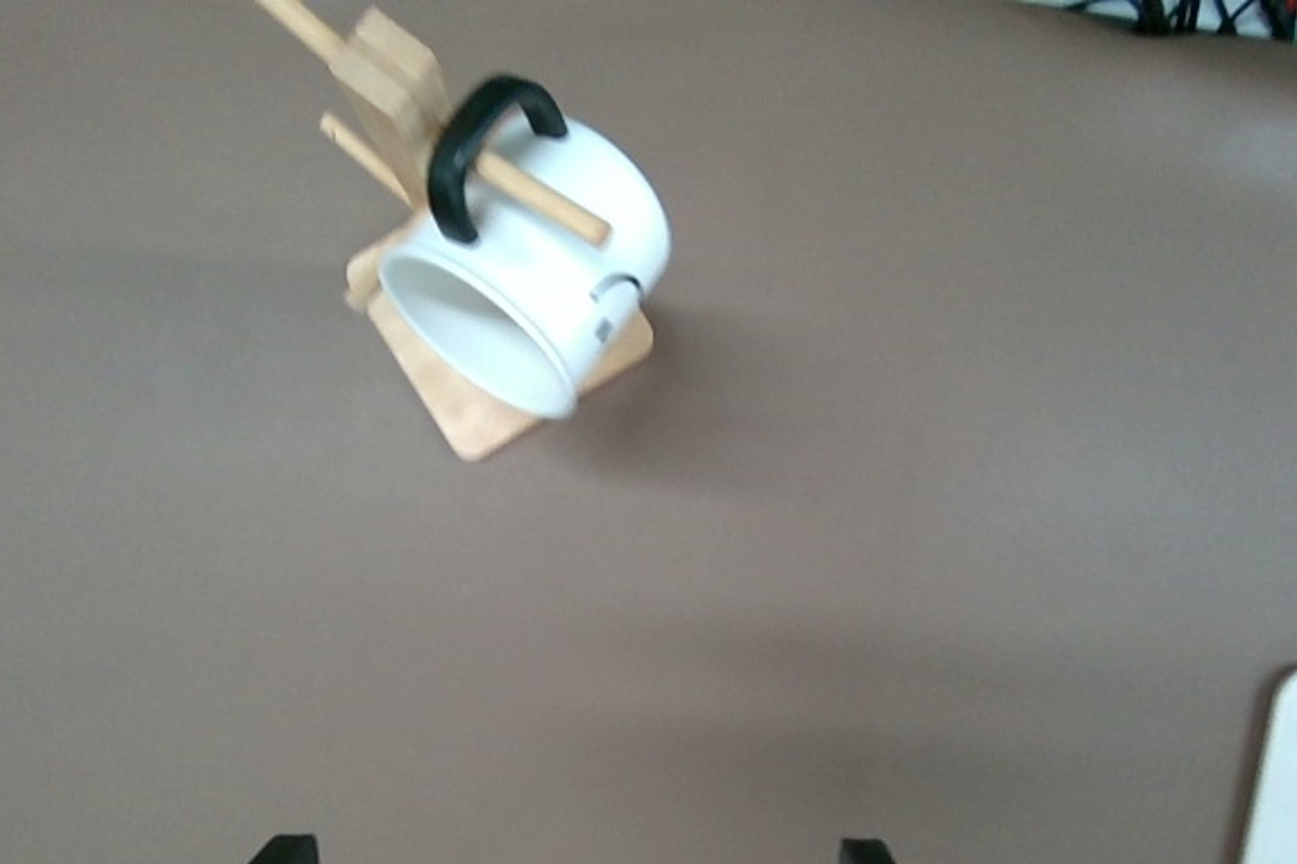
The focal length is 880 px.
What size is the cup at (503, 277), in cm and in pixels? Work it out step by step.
Actual span ≈ 12.2 cm
Edges: (447, 363), (598, 134)
Apparent span = √((598 − 447)² + (363 − 134)²) = 274 px
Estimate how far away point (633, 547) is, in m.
0.630
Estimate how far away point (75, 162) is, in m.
0.606
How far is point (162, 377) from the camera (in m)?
0.614
